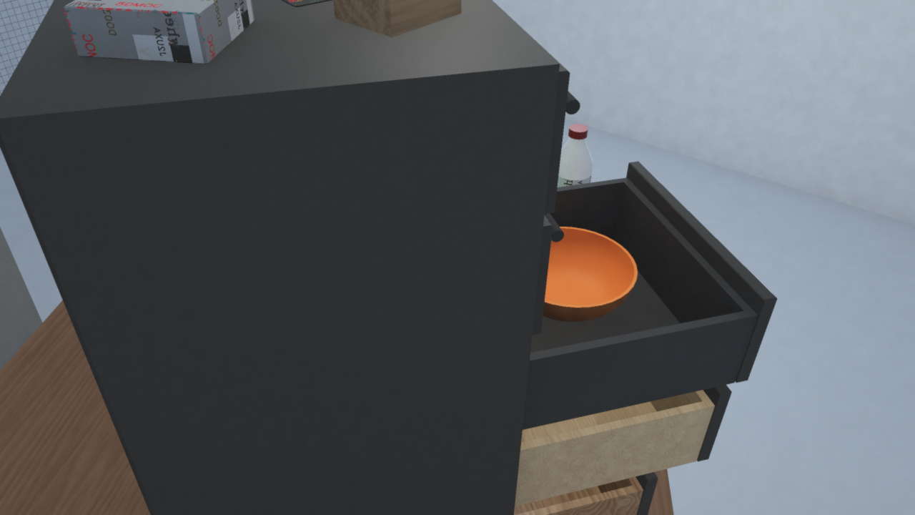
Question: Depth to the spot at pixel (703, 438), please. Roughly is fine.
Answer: Approximately 68 centimeters

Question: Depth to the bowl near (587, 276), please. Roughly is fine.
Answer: Approximately 75 centimeters

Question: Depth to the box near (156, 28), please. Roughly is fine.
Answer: Approximately 38 centimeters

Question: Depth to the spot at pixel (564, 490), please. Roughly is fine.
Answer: Approximately 67 centimeters

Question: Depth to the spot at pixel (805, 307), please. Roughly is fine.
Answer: Approximately 244 centimeters

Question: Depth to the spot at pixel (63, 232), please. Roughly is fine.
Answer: Approximately 37 centimeters

